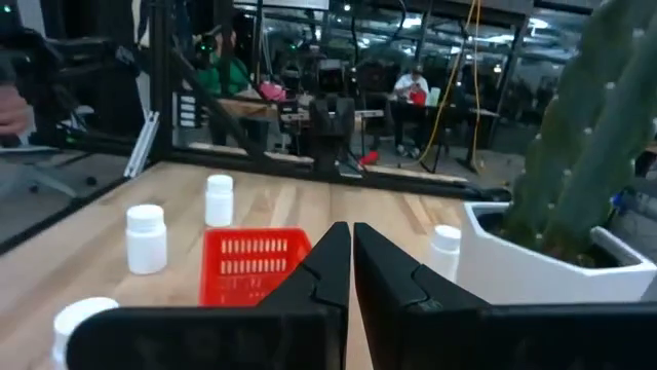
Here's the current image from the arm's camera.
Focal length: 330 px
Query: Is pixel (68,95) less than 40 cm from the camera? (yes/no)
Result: No
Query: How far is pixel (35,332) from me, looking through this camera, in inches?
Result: Somewhere near 11.1 in.
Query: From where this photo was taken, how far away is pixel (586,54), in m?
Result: The camera is 0.229 m from pixel (586,54).
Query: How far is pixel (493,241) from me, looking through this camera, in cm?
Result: Depth: 25.8 cm.
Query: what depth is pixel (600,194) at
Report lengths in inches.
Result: Around 9.7 in.
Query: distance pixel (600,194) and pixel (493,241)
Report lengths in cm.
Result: About 8.3 cm apart.
